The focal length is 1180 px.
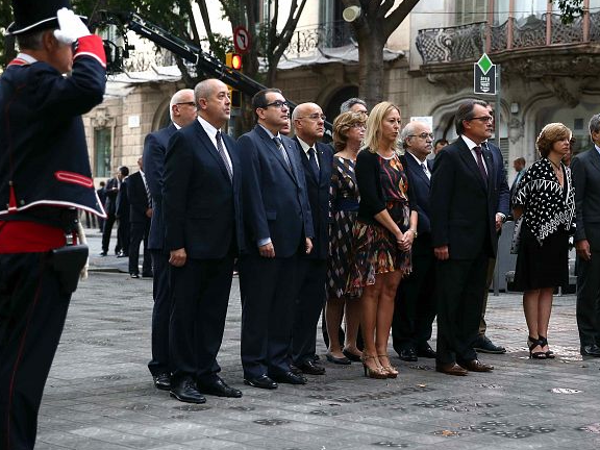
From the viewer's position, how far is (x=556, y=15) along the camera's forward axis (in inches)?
1140

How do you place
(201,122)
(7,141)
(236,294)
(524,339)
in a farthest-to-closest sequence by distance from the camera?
(236,294)
(524,339)
(201,122)
(7,141)

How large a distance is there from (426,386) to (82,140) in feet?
13.3

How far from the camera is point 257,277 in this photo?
8.52 m

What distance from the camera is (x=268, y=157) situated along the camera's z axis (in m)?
8.65

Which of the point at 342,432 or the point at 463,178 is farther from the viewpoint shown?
the point at 463,178

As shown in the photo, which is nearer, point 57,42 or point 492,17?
point 57,42

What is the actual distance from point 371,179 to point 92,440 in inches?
136

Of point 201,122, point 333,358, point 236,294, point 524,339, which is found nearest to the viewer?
point 201,122

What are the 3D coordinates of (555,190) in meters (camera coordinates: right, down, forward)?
(2.26, -0.31, 10.42)

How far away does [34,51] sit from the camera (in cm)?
532

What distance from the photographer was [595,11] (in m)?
28.5

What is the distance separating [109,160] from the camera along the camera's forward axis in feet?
147

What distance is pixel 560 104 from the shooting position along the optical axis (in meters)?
30.2

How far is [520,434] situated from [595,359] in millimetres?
3920

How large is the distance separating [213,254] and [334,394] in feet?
4.27

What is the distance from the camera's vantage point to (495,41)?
30.3 m

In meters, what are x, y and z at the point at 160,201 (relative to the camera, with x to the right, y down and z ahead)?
(-1.08, -0.18, 9.13)

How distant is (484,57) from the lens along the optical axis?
1837 cm

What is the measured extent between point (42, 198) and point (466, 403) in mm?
3713

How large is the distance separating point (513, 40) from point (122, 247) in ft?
36.8

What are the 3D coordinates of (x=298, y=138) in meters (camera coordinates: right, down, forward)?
(-0.01, -0.68, 9.23)
